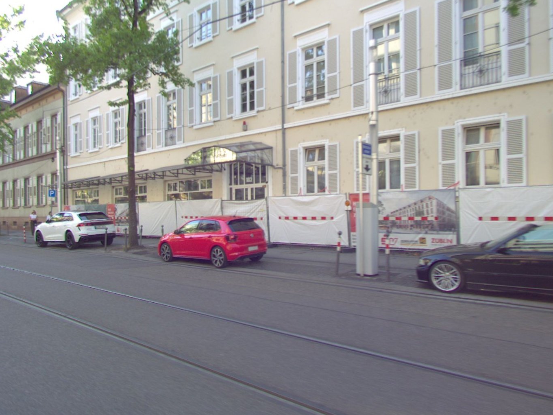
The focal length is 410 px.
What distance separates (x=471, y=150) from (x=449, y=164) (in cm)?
73

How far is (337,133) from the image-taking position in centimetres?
1531

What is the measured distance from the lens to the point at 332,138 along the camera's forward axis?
15436 millimetres

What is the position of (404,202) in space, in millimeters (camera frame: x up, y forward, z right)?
(153, 12901, 3959)

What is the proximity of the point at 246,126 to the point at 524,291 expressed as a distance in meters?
13.3

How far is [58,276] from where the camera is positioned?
9775 mm

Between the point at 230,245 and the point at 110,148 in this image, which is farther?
the point at 110,148

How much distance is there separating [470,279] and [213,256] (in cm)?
667

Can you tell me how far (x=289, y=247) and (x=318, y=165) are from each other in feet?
11.0

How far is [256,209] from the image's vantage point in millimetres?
16554

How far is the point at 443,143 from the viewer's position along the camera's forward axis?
12.9 m

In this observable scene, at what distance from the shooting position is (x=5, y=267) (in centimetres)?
1185

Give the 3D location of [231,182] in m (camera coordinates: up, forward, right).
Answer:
(1.14, 19.11, -2.15)

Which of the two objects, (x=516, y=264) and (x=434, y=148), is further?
(x=434, y=148)

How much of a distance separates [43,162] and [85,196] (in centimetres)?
599

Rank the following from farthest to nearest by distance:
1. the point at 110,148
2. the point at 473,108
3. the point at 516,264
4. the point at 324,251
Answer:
the point at 110,148 > the point at 324,251 > the point at 473,108 > the point at 516,264

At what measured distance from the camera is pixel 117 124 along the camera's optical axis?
25.4 m

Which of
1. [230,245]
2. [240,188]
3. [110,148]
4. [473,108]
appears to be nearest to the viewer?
[230,245]

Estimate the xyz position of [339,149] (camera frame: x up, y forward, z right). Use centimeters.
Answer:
(209, 1523, 233)

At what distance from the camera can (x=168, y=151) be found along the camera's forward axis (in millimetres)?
21577

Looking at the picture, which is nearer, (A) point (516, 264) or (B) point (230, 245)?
(A) point (516, 264)

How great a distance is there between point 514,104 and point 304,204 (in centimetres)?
707

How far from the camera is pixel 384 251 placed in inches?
342
